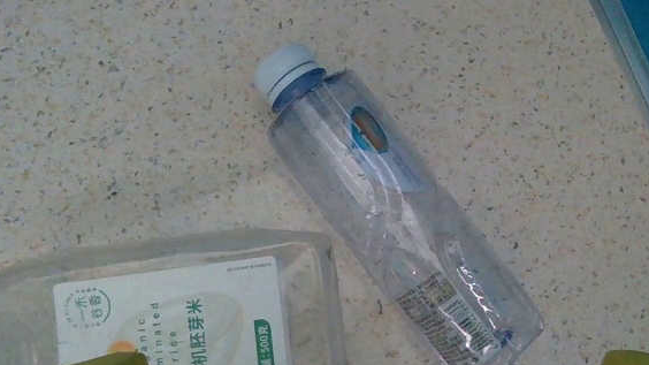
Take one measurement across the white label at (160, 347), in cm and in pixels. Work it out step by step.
Physical span ≈ 8.6 cm
Opposite edges: (58, 361), (284, 332)
Apparent span = √((284 - 58)² + (361 - 332)²) = 228 px
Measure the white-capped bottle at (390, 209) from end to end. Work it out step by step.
Physical span ≈ 17.9 cm
Opposite edges: (271, 54), (510, 364)
Apparent span = √((510 - 271)² + (364 - 54)²) = 391 px
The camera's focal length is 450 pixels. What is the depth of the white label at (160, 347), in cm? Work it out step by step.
Distance from the camera = focal length × physical span / apparent span = 450 × 8.6 / 228 = 17.0 cm
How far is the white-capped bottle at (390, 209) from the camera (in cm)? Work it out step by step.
Distance from the camera = focal length × physical span / apparent span = 450 × 17.9 / 391 = 20.6 cm
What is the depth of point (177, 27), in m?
0.25
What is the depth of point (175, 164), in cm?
23.9
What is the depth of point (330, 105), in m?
0.21
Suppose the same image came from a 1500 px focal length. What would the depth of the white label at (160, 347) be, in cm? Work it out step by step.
Distance from the camera = focal length × physical span / apparent span = 1500 × 8.6 / 228 = 56.6 cm
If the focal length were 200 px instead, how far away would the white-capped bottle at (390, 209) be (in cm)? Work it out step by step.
Distance from the camera = focal length × physical span / apparent span = 200 × 17.9 / 391 = 9.2 cm
